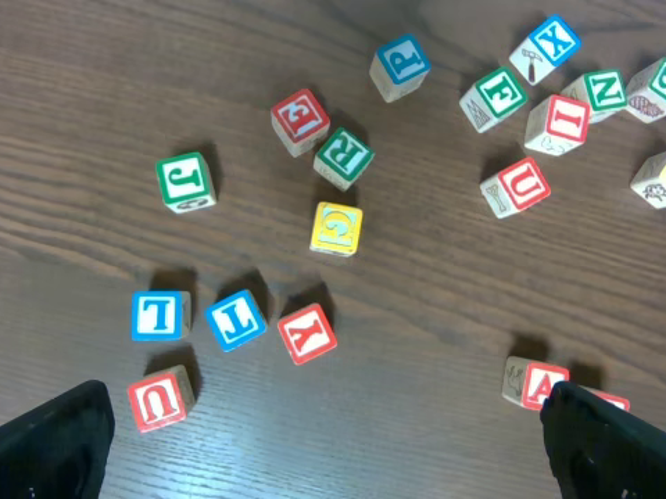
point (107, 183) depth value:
0.312 metres
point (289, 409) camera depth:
0.309 metres
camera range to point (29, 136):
0.310 metres
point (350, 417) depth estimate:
0.313 metres
